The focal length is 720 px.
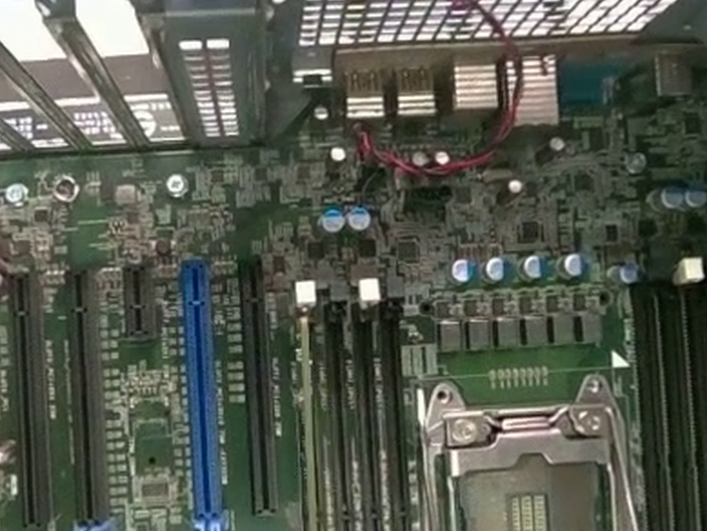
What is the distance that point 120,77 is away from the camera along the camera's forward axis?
189mm

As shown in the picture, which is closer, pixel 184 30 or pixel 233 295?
pixel 184 30

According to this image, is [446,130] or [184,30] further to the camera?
[446,130]

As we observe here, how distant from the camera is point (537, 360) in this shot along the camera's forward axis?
10.56 inches

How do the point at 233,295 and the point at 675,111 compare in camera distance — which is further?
the point at 675,111

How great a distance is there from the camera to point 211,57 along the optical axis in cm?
17.9

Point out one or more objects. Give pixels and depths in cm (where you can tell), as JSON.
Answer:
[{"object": "red cable", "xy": [433, 168]}, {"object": "ram", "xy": [311, 480]}, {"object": "processor socket", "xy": [531, 510], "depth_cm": 26.0}, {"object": "motherboard", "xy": [135, 455], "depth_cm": 24.7}]

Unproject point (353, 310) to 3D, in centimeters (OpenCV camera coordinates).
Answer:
(0.0, 1.6, 25.8)

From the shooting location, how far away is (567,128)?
0.280m

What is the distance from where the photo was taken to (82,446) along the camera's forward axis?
9.30 inches

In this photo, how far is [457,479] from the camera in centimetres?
25.6

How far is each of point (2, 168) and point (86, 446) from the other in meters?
0.106

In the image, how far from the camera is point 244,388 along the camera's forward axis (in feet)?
0.832

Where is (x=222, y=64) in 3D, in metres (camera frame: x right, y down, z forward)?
(-0.034, -0.052, 0.185)

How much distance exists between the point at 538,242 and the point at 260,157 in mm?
107

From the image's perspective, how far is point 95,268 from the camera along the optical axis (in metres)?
0.253

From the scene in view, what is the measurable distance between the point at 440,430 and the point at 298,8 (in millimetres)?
150

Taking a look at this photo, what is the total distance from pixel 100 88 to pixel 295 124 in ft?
0.281
